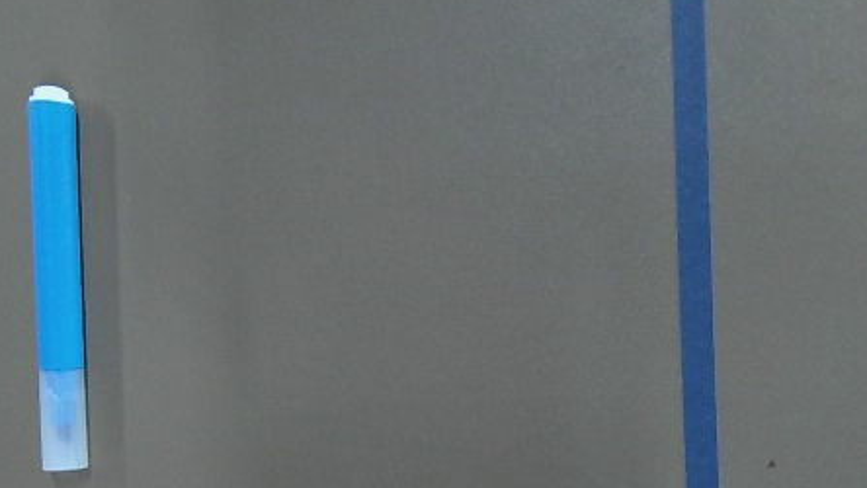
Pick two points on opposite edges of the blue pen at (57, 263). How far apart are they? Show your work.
Real size ≈ 13.3 cm
Edge pixels: (51, 86), (66, 468)
Size in pixels = √((66 − 51)² + (468 − 86)²) = 382 px
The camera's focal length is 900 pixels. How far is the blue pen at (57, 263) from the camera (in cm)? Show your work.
Distance = focal length × real size ÷ size in pixels = 900 × 13.3 ÷ 382 = 31.3 cm
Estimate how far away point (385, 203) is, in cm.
30.3
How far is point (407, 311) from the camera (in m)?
0.302
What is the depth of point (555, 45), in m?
0.291
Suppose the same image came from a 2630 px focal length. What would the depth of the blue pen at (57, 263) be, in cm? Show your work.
Distance = focal length × real size ÷ size in pixels = 2630 × 13.3 ÷ 382 = 91.6 cm
